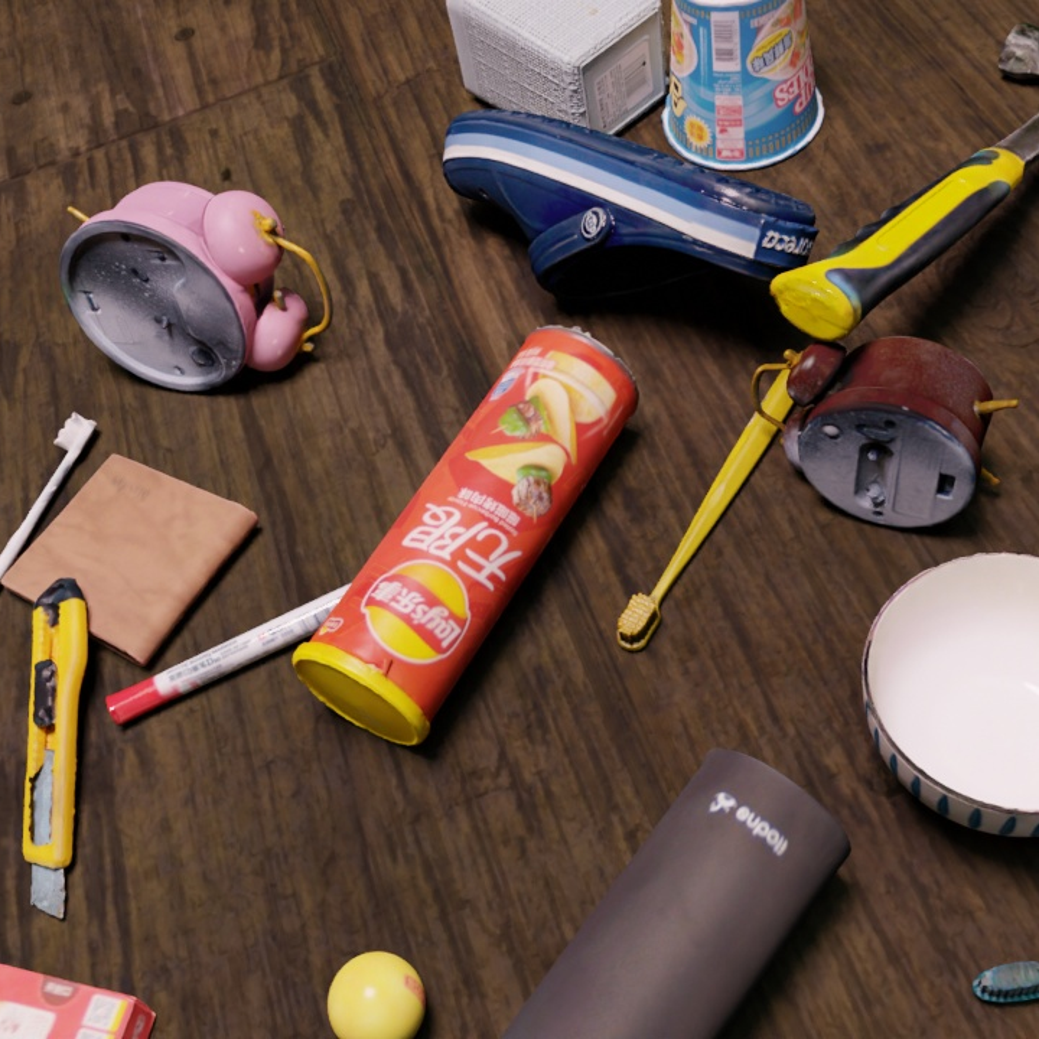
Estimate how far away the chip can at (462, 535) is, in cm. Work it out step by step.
Edge pixels: (594, 337), (341, 717)
Physical size parallel to the image plane ≈ 22.4 cm
Apparent size = √((594 - 341)² + (717 - 337)²) = 457 px
Focal length ≈ 1320 px
Distance from the camera = focal length · physical size / apparent size = 1320 · 22.4 / 457 = 64.7 cm
